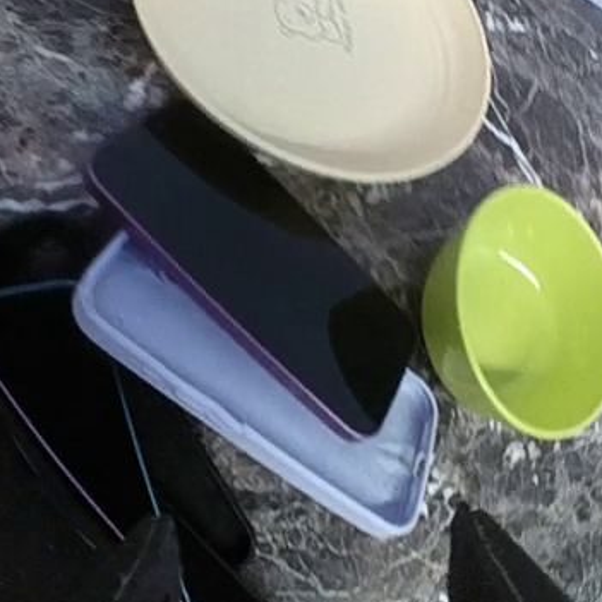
Centering the tool tip on the cream plate @ (x=302, y=11) calls for a sideways translation of 3 mm left.
Looking through the camera, the lime-green bowl @ (x=523, y=311) is about 286 mm away.
Lining my fingers up with the black phone @ (x=225, y=230) takes a sideways move of 31 mm left.
The Euclidean distance from the gripper fingertips to the case @ (x=131, y=307) is 118 mm.
The along-axis distance from the fingertips to the black phone @ (x=225, y=230) works out to 135 mm.
Along the tool axis, the cream plate @ (x=302, y=11) sits beyond the tool tip by 247 mm.
In this image, the lime-green bowl @ (x=523, y=311) sits on the gripper's right.
